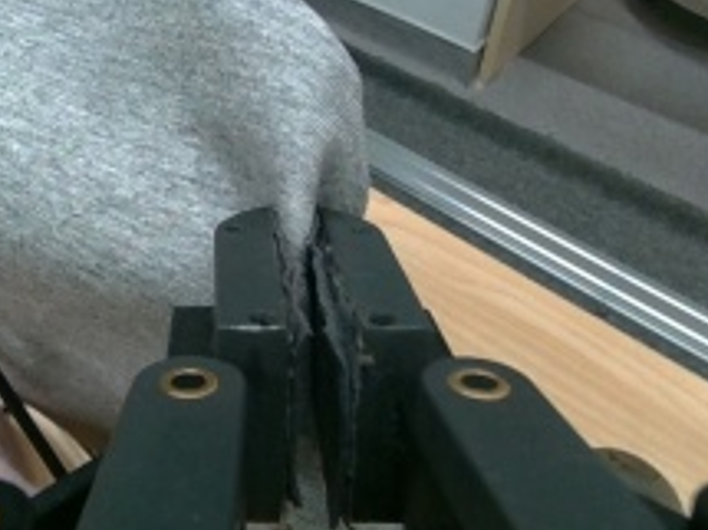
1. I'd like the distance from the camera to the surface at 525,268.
118 cm
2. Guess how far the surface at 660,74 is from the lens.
154 cm
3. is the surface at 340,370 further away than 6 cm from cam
yes
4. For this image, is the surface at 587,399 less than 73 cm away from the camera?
yes
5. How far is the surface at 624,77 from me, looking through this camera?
153 cm
